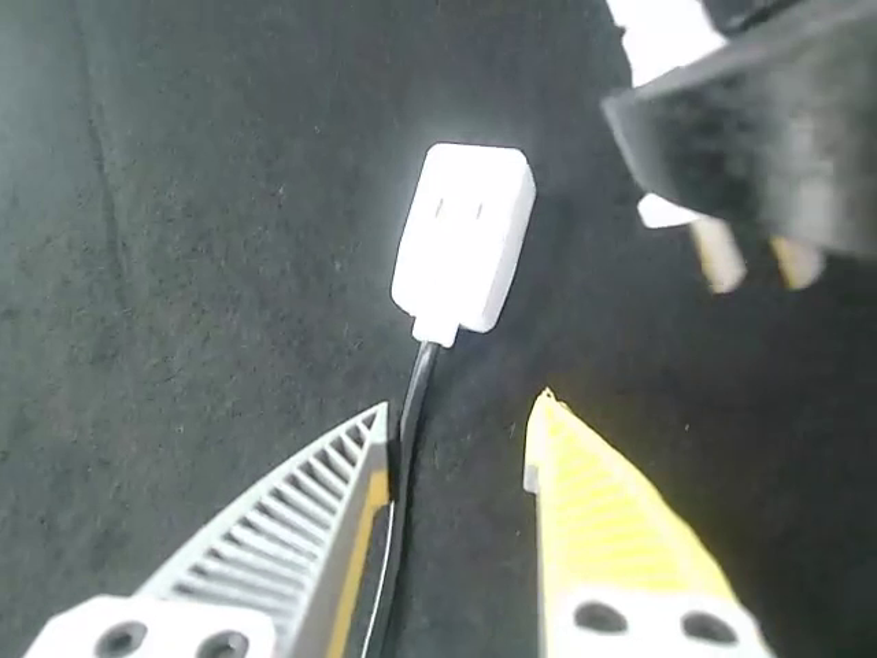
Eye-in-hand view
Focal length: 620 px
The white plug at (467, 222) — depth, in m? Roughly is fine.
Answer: 0.18 meters
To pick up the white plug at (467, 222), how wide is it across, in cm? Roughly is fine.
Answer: 3 centimeters
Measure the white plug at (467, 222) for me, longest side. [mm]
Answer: 58 millimeters
